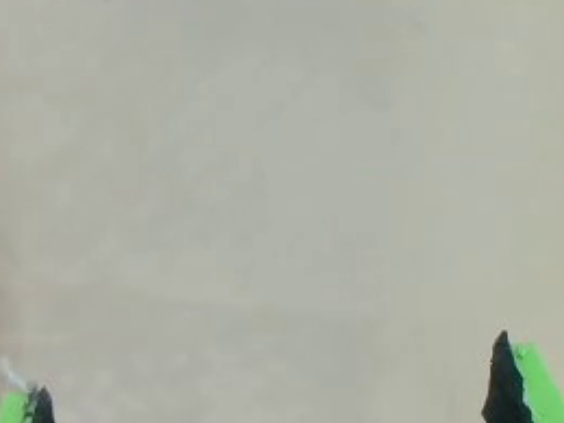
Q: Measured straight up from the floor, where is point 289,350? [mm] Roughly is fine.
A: 0
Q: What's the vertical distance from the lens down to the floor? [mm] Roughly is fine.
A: 299
